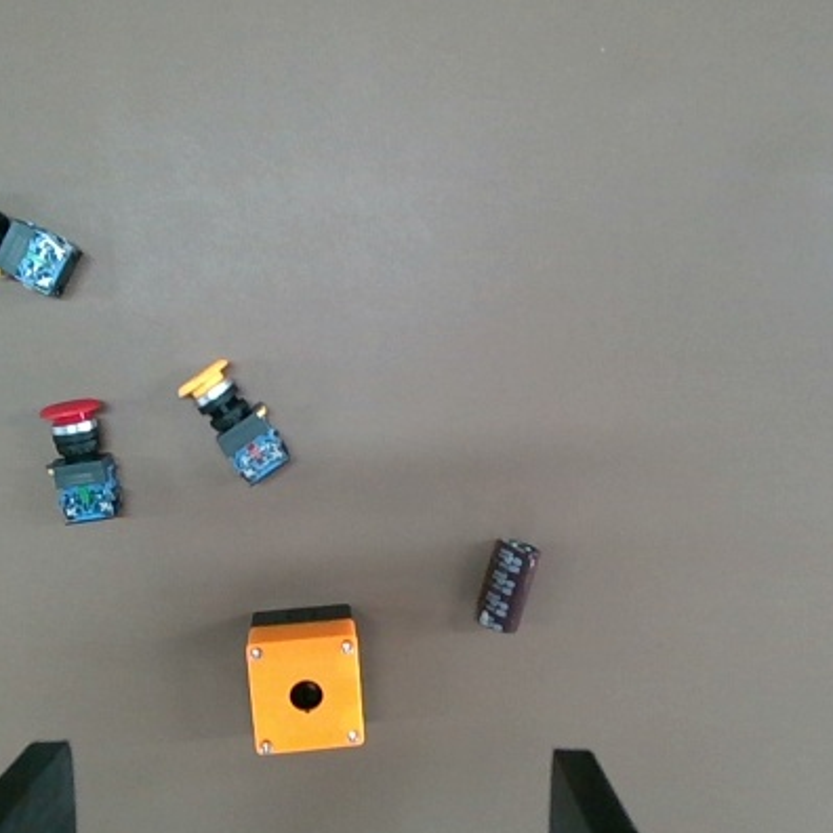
Prompt: What's the left-right and up-down distance between where the gripper is pointing and the red-capped button, in cm? Positive means left and down.
Response: [18.0, -5.7]

Prompt: How far back from the lens is the orange box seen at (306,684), in cm?
Response: 54.4

Prompt: Must the jaws be moved left so they line up with the orange box? (Y/N)
Response: Y.

Prompt: how far till the fingertips are even with the red-capped button
(Unit: cm)
Response: 36.9

